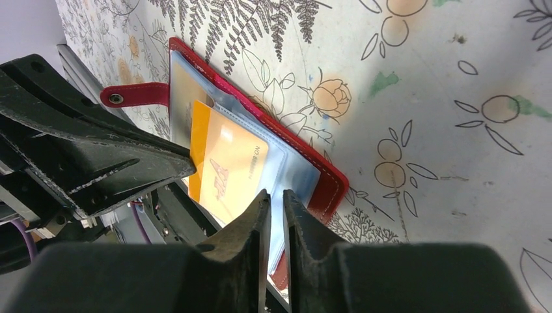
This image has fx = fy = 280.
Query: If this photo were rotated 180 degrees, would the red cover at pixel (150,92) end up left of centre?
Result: no
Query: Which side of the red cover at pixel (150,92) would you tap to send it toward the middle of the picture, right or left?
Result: left
